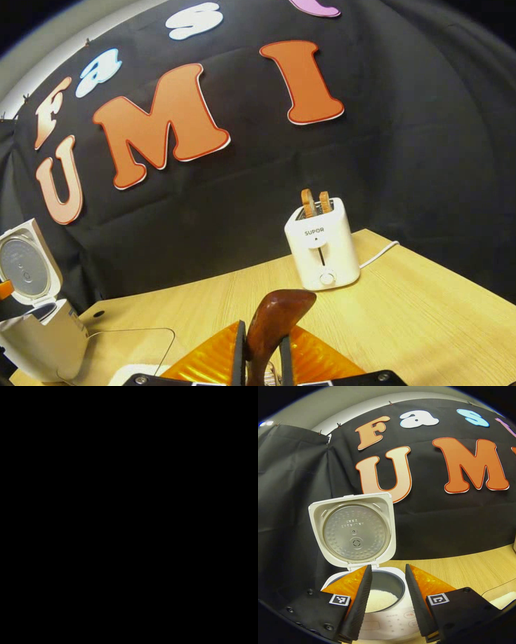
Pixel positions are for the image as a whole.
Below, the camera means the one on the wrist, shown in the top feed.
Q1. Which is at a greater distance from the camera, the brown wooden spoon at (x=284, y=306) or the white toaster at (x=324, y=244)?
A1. white toaster

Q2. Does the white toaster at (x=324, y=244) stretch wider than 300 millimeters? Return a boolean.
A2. False

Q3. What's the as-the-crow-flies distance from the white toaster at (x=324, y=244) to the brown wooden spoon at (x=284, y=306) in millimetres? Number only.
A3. 347

